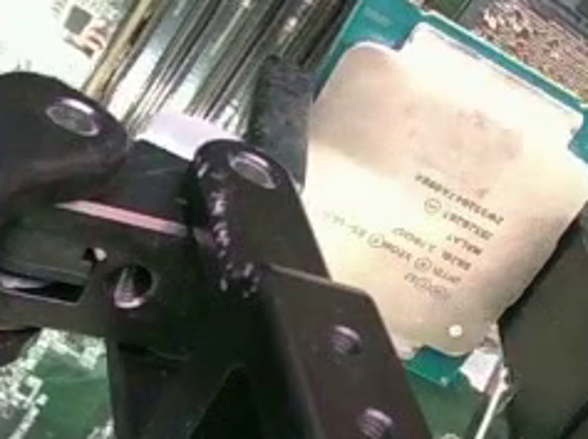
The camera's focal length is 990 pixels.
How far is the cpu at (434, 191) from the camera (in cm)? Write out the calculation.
True span: about 4.2 cm
Edge pixels: (311, 115), (545, 261)
Apparent span = sqrt((545 - 311)^2 + (261 - 115)^2) = 276 px
Depth = focal length * true span / apparent span = 990 * 4.2 / 276 = 15.1 cm
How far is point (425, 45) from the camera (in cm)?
13.5
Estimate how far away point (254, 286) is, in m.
0.09
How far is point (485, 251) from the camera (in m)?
0.15
